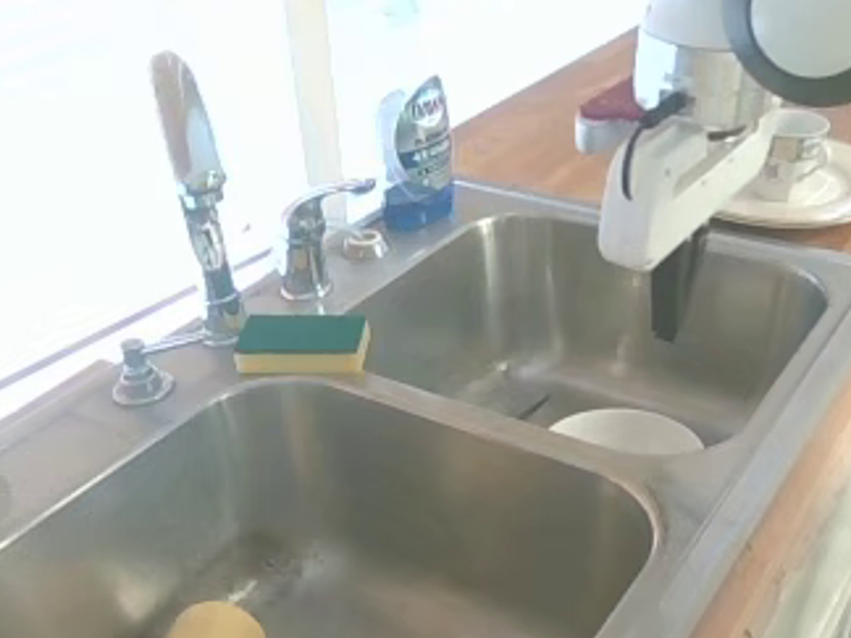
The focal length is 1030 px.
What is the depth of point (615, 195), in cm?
62.1
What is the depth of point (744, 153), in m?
0.718
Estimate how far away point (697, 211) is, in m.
0.677
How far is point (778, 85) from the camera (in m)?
0.524
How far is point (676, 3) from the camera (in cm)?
60.4
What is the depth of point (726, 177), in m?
0.703
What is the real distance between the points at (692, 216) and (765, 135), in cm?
11.8
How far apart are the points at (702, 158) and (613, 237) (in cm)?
8.6
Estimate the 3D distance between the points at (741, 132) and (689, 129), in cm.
4.7
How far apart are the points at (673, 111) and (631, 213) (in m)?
0.067
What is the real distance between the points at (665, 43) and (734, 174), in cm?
12.7
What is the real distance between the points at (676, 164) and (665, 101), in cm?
3.9
